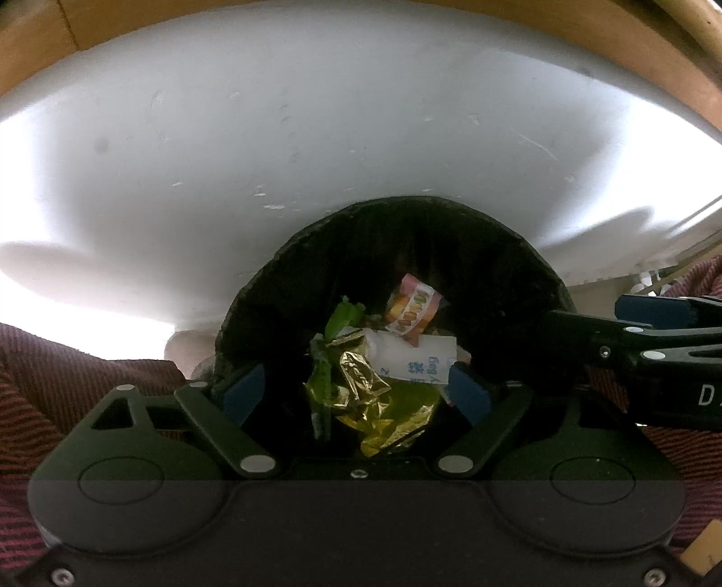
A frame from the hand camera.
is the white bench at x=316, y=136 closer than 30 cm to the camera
yes

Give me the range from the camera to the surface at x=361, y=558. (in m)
0.040

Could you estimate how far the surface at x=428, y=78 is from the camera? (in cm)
14.4

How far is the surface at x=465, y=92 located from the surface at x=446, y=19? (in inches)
2.0

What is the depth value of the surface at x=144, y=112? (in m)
0.127

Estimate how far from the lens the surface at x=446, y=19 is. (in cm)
10.9

